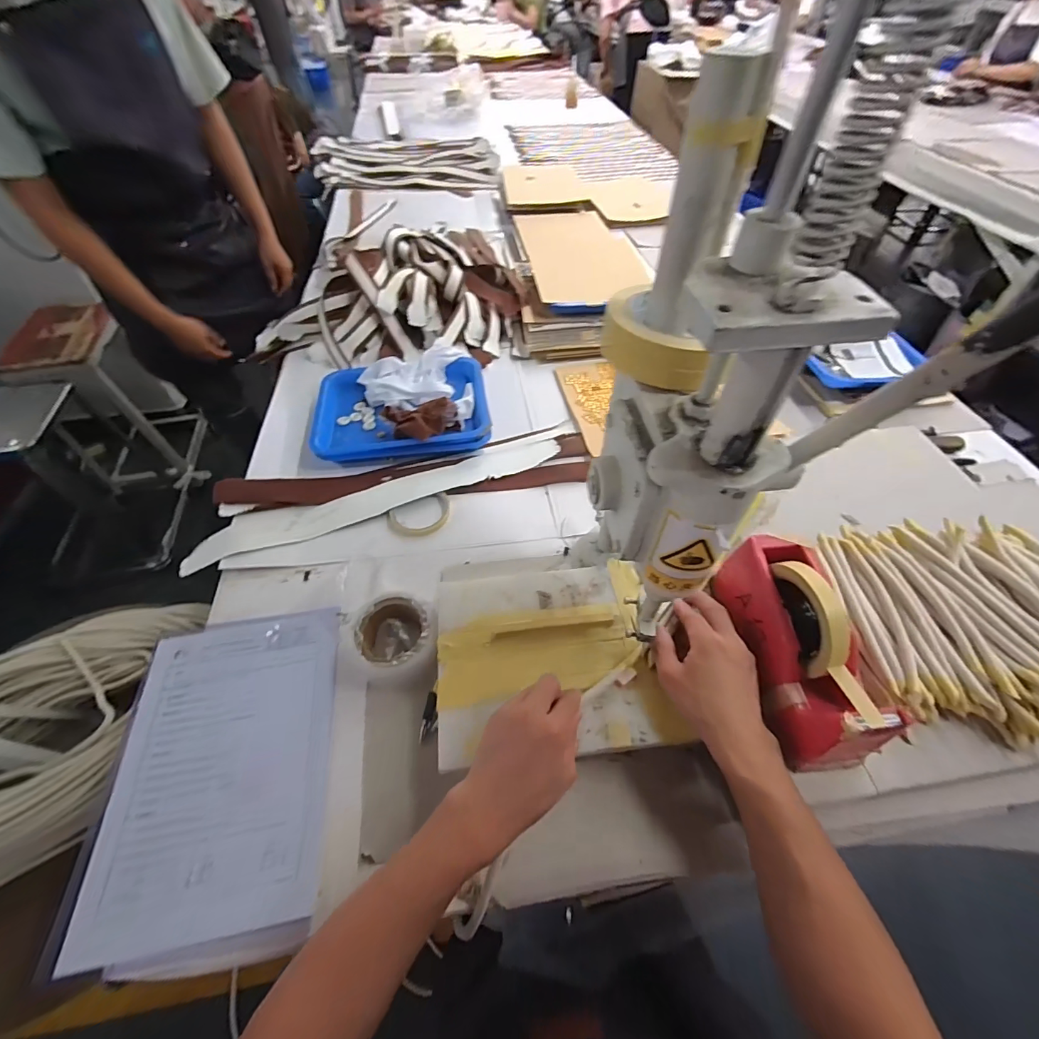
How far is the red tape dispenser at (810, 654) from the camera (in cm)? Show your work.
Opposite edges: (738, 545), (862, 762)
Actual size ≈ 23.4 cm
Size in pixels = √((862 - 738)² + (762 - 545)²) = 250 px
Focal length ≈ 450 px
Depth = focal length · actual size / size in pixels = 450 · 23.4 / 250 = 42.1 cm
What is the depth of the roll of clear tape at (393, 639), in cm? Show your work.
Opposite edges: (393, 594), (393, 685)
Actual size ≈ 10.6 cm
Size in pixels = 685 - 594 = 91 px
Depth = focal length · actual size / size in pixels = 450 · 10.6 / 91 = 52.4 cm
